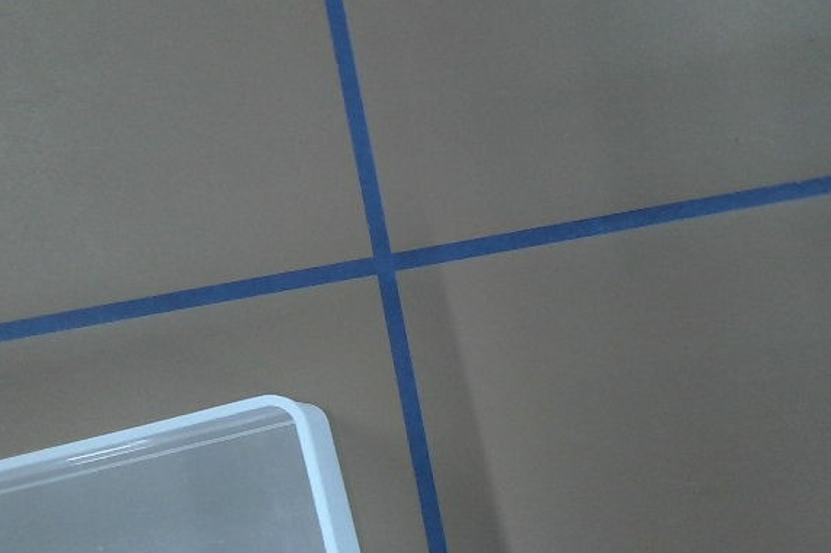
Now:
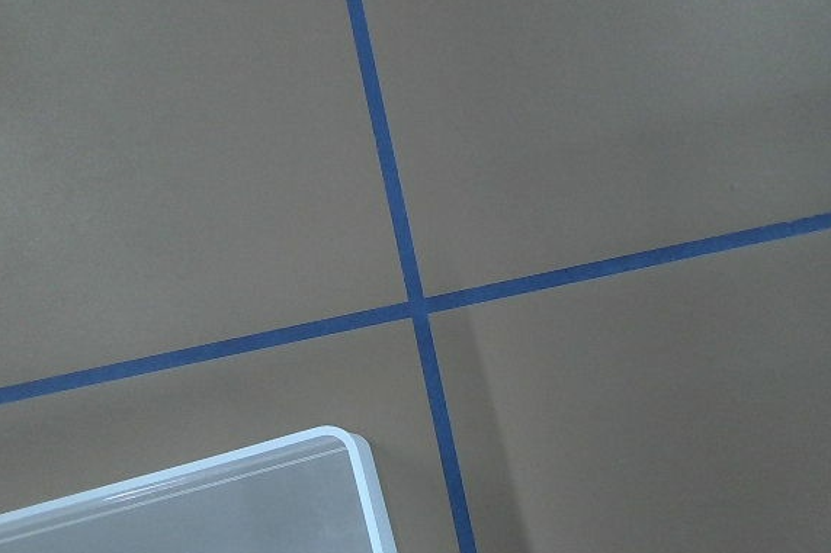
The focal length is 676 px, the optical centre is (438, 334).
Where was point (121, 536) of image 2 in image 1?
[46, 512]
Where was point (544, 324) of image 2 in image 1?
[526, 287]
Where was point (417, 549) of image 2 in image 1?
[378, 533]
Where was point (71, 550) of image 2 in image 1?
out of view
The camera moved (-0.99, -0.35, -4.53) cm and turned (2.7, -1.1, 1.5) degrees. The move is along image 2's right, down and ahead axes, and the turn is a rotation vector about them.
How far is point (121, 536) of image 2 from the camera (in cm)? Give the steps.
In image 1: (46, 512)
Lens distortion: small
Corrected for the turn = (46, 512) rotated by (-2.7, 1.1, -1.5) degrees = (63, 555)
Disparity in x = 63 - 121 = -58 px
Pixels from centre = 63 - 438 = -375 px
Depth = (focal length * move right - pixels from centre * move ahead) / disparity = (676 * (-0.99) - (-375) * (-4.53)) / (-58) = (-669.24 - 1698.75) / (-58) = -2367.99 / (-58) = 40.8 cm
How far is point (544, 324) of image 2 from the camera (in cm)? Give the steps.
In image 1: (526, 287)
Lens distortion: small
Corrected for the turn = (526, 287) rotated by (-2.7, 1.1, -1.5) degrees = (538, 316)
Disparity in y = 316 - 324 = -8 px, too small to triangulate
Depth by eye ~ 41.2 cm
